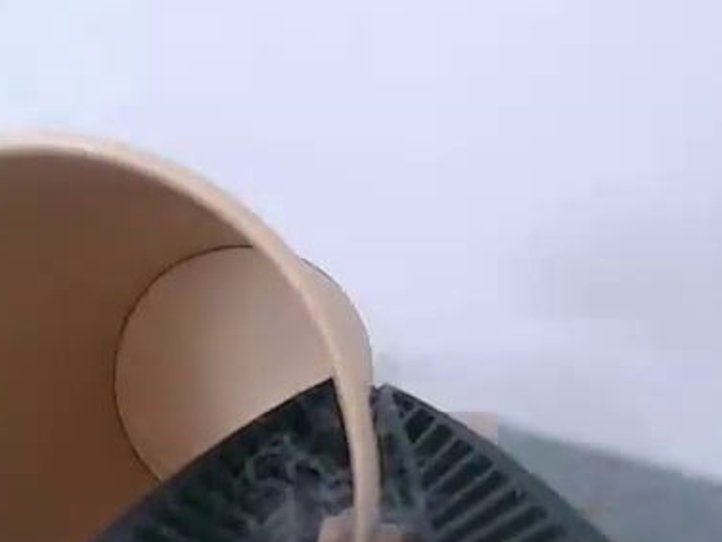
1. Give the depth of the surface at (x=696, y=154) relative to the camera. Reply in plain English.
In camera coordinates, the surface at (x=696, y=154) has a depth of 32.0 cm.
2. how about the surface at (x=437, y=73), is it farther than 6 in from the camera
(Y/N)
Y
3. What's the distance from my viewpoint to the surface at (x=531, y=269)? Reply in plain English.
The camera is separated from the surface at (x=531, y=269) by 34.6 cm.
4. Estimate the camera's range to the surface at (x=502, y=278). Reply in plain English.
Looking through the camera, the surface at (x=502, y=278) is about 35.0 cm away.
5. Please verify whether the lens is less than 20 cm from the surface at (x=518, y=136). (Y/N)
N
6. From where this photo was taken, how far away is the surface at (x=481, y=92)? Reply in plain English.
The surface at (x=481, y=92) is at a depth of 34.2 cm.
